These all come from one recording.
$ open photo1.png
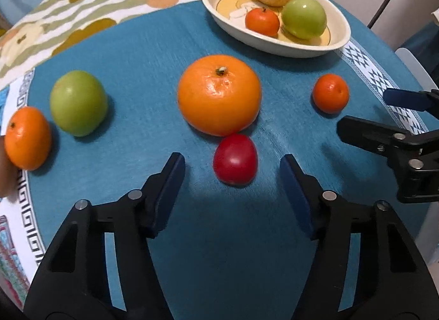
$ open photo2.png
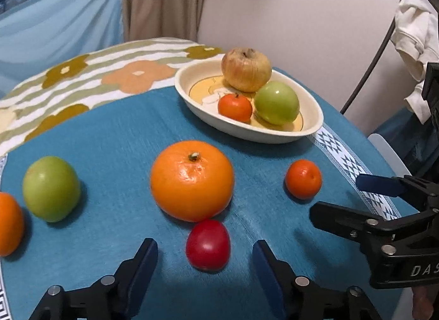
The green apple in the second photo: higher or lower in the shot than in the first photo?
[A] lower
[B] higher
A
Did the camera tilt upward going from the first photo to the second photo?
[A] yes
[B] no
A
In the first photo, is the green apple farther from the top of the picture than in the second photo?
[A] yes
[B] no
B
